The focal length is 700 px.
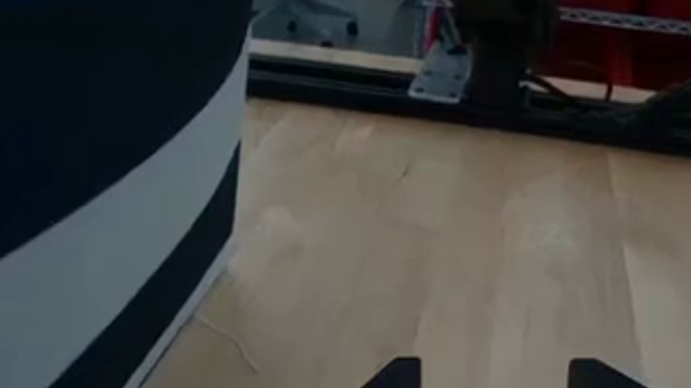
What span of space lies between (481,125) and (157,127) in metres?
0.438

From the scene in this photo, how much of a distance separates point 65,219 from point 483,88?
49.5cm

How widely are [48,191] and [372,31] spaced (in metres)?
3.336

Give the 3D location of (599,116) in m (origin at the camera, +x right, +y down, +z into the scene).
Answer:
(0.239, -0.073, 0.641)

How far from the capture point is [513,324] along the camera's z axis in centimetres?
40.3

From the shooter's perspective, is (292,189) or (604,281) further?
(292,189)

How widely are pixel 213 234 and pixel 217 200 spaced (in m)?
0.022

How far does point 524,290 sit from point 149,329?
22.9 cm

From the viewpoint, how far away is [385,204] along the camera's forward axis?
1.731 ft

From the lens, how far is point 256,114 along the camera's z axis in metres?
0.670

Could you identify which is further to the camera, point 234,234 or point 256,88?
point 256,88

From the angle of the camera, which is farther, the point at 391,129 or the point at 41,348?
the point at 391,129

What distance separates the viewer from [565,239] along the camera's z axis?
0.490m

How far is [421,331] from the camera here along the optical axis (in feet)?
1.299

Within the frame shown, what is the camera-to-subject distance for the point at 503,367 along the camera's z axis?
370 mm

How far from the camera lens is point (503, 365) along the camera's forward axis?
1.219 feet

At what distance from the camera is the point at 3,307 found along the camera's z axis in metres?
0.215

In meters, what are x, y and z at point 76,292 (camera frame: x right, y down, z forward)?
(-0.094, 0.035, 0.256)

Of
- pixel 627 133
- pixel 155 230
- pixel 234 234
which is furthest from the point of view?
pixel 627 133

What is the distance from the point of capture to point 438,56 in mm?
772

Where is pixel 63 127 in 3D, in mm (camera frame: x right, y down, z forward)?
(-82, -19, 220)

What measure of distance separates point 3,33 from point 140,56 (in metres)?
0.065

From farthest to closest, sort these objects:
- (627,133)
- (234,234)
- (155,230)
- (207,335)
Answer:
1. (627,133)
2. (234,234)
3. (207,335)
4. (155,230)
